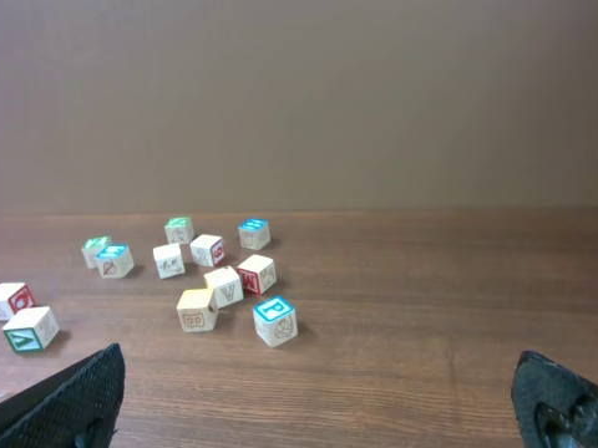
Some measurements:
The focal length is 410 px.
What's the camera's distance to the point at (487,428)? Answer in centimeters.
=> Approx. 27.6 centimeters.
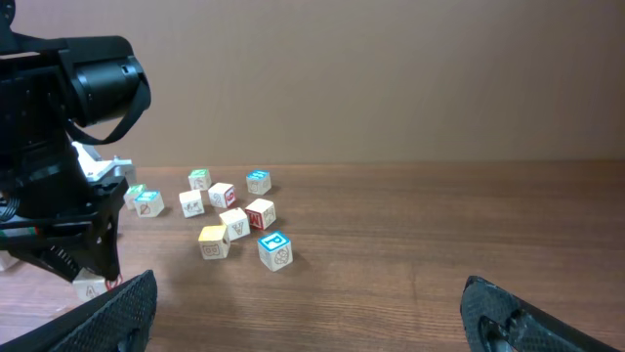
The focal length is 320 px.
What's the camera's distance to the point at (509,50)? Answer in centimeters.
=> Approx. 51.1 centimeters.
